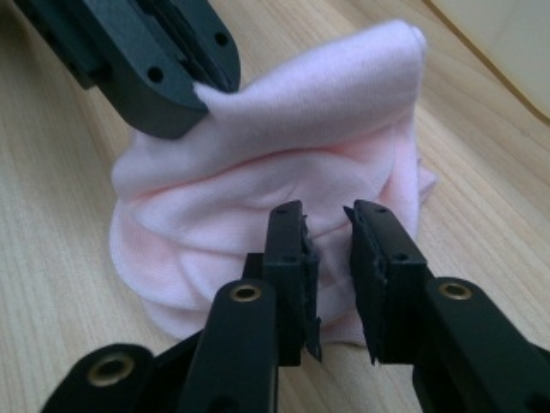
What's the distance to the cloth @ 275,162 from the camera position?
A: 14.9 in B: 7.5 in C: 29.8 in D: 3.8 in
D

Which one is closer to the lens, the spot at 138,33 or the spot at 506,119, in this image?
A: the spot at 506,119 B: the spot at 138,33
B

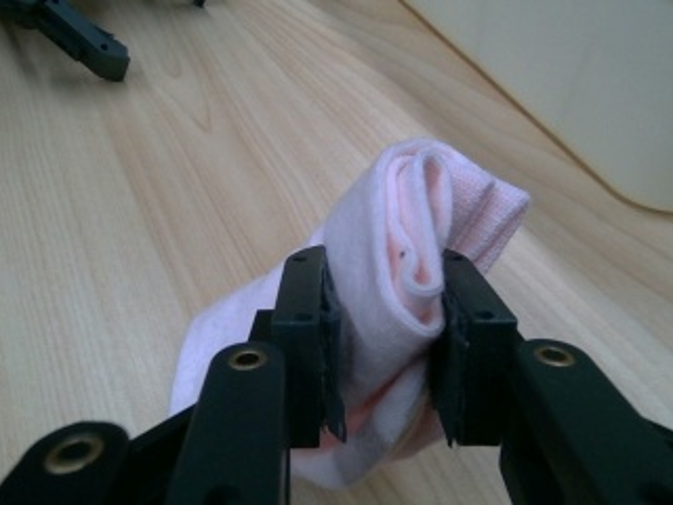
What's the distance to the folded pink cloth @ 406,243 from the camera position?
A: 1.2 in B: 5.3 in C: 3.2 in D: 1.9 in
C

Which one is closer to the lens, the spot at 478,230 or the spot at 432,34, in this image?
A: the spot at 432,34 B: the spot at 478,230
B

